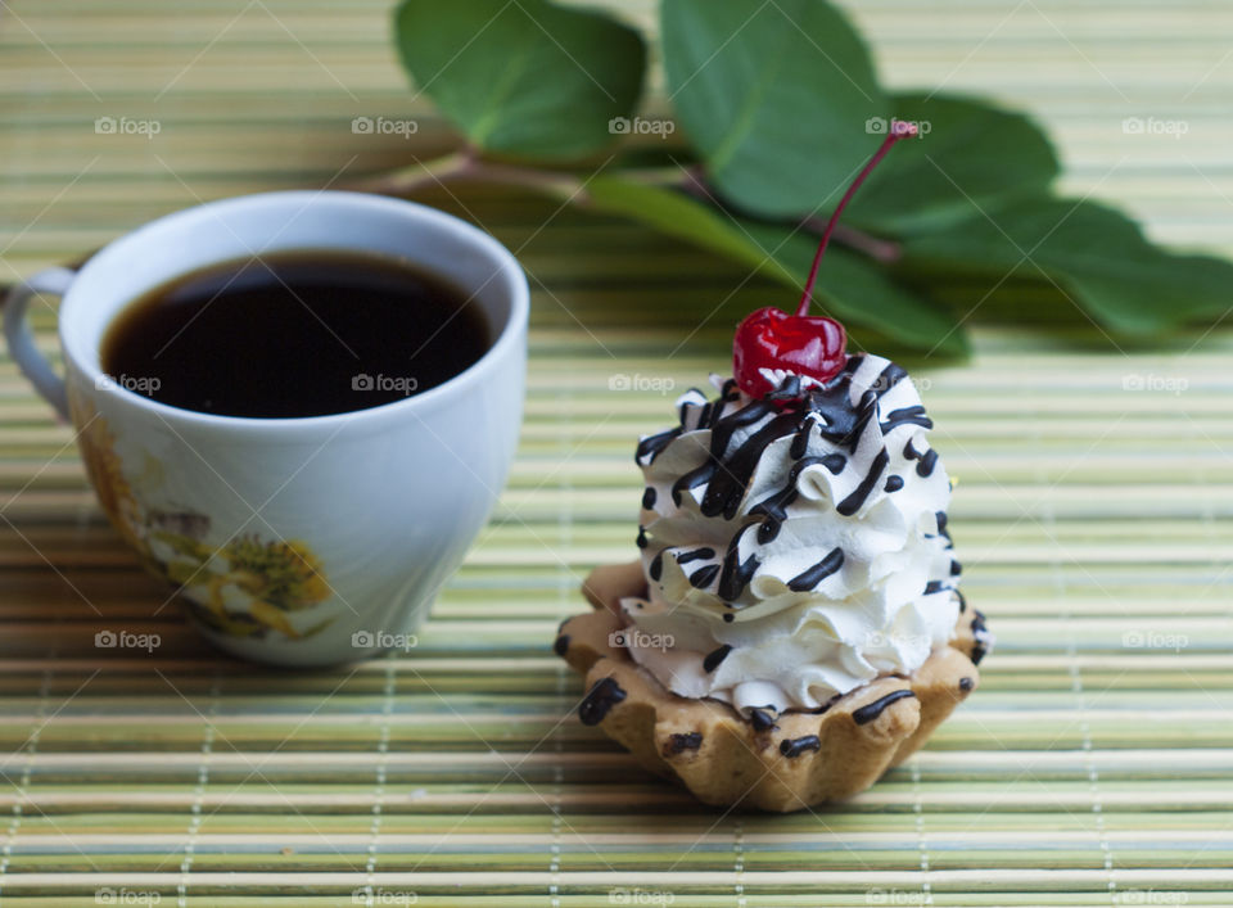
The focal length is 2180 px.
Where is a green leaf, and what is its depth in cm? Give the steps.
Pixel: (787, 262)
Edge pixels: (592, 180), (965, 344)
Size in the image = √((965 - 592)² + (344 - 180)²) = 407 px
True size ≈ 8.3 cm
Depth = focal length · true size / size in the image = 2180 · 8.3 / 407 = 44.5 cm
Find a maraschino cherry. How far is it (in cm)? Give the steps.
Pixel: (802, 328)
Edge pixels: (758, 394), (902, 122)
Size in the image = √((902 - 758)² + (394 - 122)²) = 308 px
True size ≈ 4.9 cm
Depth = focal length · true size / size in the image = 2180 · 4.9 / 308 = 34.7 cm
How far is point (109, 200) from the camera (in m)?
0.498
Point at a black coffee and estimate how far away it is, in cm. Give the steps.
Pixel: (294, 335)
Edge pixels: (102, 351), (487, 324)
Size in the image = √((487 - 102)² + (351 - 324)²) = 386 px
True size ≈ 6.7 cm
Depth = focal length · true size / size in the image = 2180 · 6.7 / 386 = 37.8 cm
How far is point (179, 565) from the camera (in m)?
0.362
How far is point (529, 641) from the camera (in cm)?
38.8
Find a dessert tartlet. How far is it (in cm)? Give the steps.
Pixel: (781, 581)
Edge pixels: (735, 802), (899, 123)
Size in the image = √((899 - 735)² + (802 - 123)²) = 699 px
True size ≈ 11.1 cm
Depth = focal length · true size / size in the image = 2180 · 11.1 / 699 = 34.6 cm
